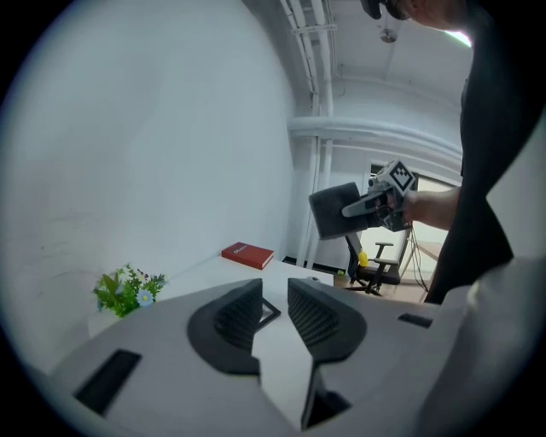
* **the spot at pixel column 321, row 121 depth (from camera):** 48 inches
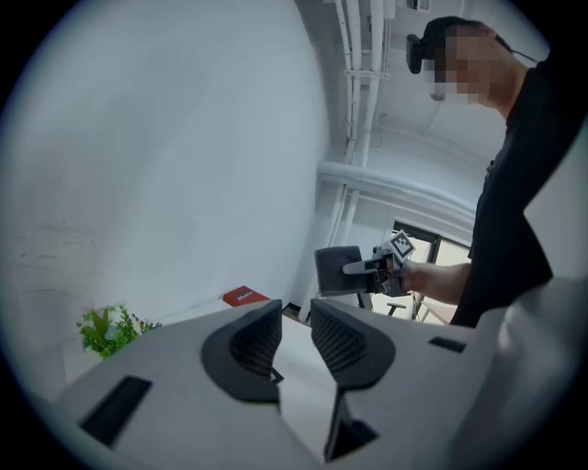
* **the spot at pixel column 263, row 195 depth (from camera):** 30 inches
